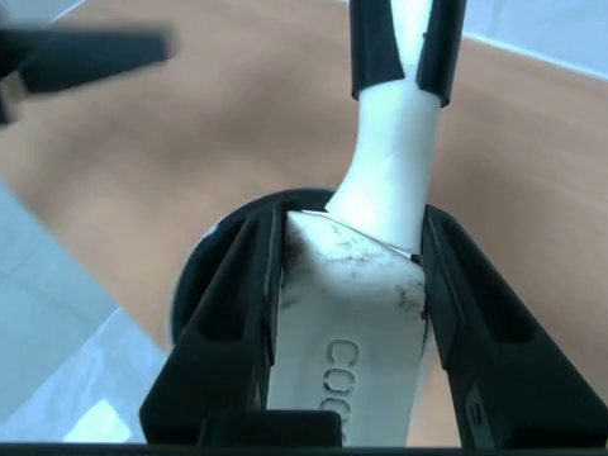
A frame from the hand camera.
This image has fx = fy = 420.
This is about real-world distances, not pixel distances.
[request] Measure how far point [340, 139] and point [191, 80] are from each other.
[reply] about 12.1 in
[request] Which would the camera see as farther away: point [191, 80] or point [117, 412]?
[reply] point [117, 412]
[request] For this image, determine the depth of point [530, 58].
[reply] about 20.8 in
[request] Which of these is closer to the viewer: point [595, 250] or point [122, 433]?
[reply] point [595, 250]
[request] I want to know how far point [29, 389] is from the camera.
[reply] about 56.8 in
